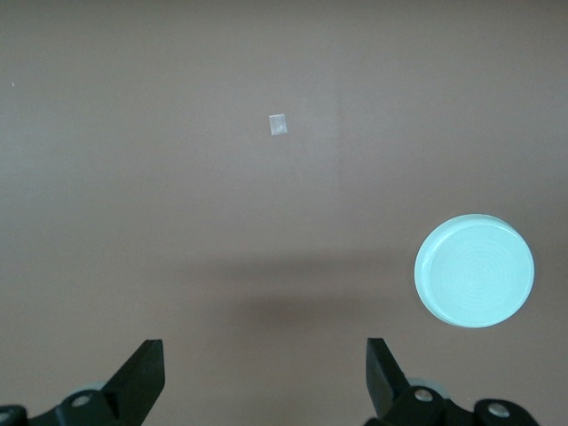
**Question:** From the camera, how far is the surface at (122,225)?
(A) 0.343 meters
(B) 0.548 meters
**Answer:** B

**Question:** From the camera, how far is the surface at (460,319)?
(A) 0.278 meters
(B) 0.521 meters
(C) 0.148 meters
(D) 0.079 meters
**Answer:** B

**Question:** From the camera, how far is the surface at (373,123)?
(A) 0.923 meters
(B) 0.514 meters
**Answer:** B

**Question:** From the camera, how far is the surface at (36,369)?
(A) 0.341 meters
(B) 0.581 meters
**Answer:** B

